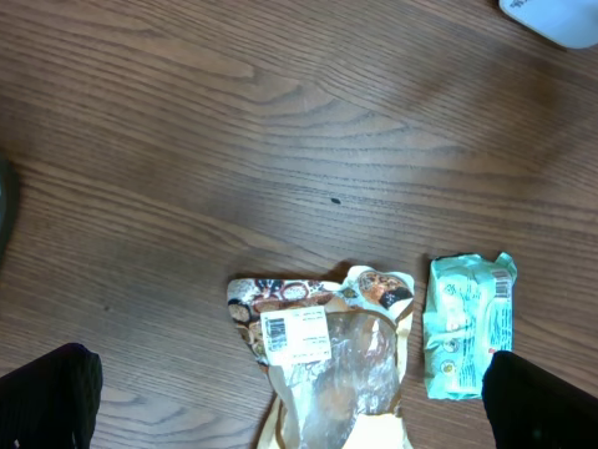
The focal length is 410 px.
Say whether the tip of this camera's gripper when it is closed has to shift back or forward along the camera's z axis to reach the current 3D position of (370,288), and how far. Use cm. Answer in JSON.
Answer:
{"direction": "forward", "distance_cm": 22.7}

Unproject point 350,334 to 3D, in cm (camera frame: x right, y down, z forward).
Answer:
(4.0, 8.5, 31.3)

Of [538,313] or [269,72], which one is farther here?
[538,313]

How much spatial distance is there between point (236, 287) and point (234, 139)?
11.6cm

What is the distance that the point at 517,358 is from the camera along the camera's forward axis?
3.44 inches

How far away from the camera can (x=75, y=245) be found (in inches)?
12.37

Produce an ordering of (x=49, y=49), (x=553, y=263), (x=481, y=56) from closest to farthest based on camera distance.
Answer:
(x=49, y=49) → (x=481, y=56) → (x=553, y=263)

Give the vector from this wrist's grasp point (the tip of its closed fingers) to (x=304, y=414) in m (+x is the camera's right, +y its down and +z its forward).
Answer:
(0.007, 0.112, 0.214)

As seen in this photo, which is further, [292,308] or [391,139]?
[391,139]

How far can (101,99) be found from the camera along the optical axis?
30.4cm

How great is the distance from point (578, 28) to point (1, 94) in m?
0.441

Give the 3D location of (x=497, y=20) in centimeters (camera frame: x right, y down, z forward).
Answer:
(16.3, -16.8, 33.5)

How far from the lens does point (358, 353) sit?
1.035ft

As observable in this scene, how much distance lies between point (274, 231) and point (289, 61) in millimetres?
135

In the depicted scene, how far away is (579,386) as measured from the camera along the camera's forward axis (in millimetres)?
385

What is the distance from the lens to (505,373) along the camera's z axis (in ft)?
0.290

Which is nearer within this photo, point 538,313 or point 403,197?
point 403,197

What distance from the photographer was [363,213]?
13.36 inches

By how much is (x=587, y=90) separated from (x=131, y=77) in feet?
1.245

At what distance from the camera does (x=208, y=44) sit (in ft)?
1.014

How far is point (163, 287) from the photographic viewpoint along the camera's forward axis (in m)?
0.326

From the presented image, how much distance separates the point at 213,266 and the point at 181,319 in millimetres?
52

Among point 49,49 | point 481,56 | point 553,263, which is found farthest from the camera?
point 553,263

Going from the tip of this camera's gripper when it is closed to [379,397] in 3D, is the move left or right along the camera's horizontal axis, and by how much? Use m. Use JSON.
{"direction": "right", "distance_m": 0.067}

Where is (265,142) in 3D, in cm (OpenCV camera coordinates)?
(-2.7, -6.5, 32.3)

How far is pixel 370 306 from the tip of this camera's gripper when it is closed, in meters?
0.235

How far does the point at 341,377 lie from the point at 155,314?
0.158m
